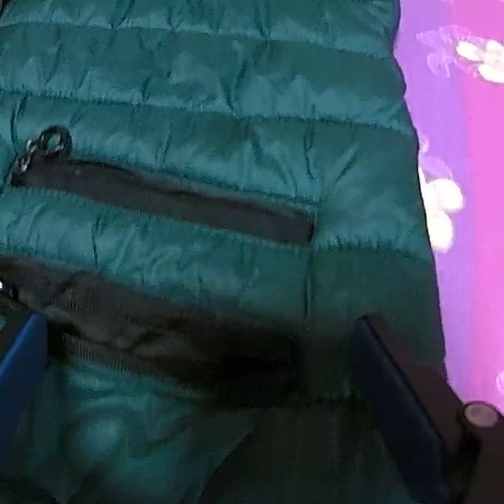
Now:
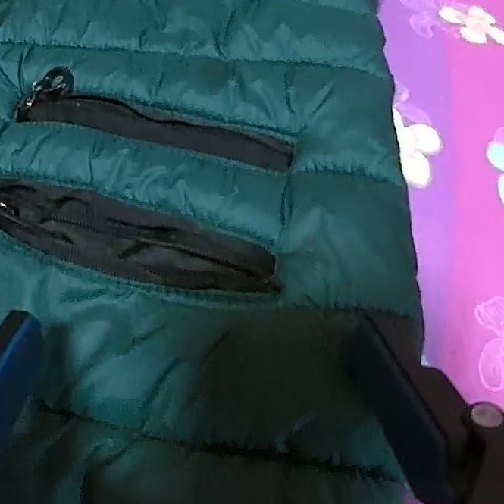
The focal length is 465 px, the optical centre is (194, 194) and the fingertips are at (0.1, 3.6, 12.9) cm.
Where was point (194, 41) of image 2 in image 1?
[202, 94]
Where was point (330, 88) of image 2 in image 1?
[354, 150]
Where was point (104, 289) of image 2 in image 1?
[114, 387]
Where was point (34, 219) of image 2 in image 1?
[35, 304]
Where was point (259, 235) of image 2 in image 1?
[281, 323]
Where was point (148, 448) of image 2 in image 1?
out of view
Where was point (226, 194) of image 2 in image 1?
[244, 277]
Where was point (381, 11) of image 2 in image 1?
[398, 52]
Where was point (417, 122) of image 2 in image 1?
[439, 176]
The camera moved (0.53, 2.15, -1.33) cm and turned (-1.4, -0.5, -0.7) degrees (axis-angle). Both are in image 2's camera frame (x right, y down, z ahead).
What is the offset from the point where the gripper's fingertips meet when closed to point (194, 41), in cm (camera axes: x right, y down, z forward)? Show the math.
Same point in image 1: (202, 94)
Lens distortion: too large to triangulate
Depth by eye ≈ 18.8 cm
Right of the camera ≈ 0.0 cm
Down from the camera ≈ -6.4 cm
Offset = (right, down, depth) − fingertips = (0.0, -6.4, 18.8) − (0.1, 3.6, 12.9) = (-0.1, -10.0, 5.9) cm
Between the fingers? no
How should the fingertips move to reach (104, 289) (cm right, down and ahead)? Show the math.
Same point in image 1: (114, 387)
Lens distortion: too large to triangulate
Depth by eye ≈ 13.5 cm
Right of the camera = (x − centre x) × depth / focal length = (104 − 194) × 13.5 / 465 = -2.6 cm
Down from the camera = (y − centre y) × depth / focal length = (289 − 194) × 13.5 / 465 = 2.8 cm
Offset = (right, down, depth) − fingertips = (-2.6, 2.8, 13.5) − (0.1, 3.6, 12.9) = (-2.7, -0.8, 0.6) cm
Between the fingers? maybe
